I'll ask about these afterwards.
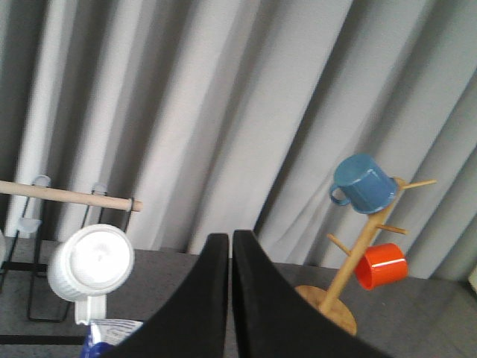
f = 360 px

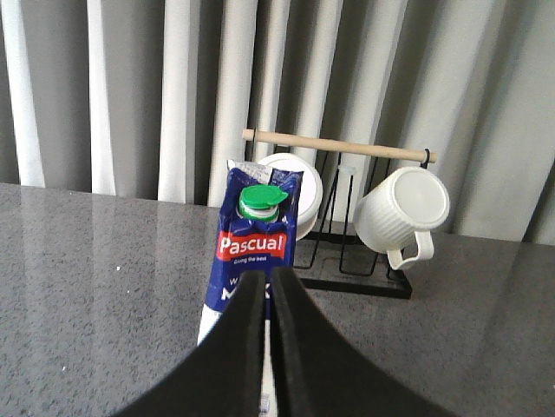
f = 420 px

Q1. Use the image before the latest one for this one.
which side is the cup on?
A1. Right

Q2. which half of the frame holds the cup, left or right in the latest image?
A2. Right

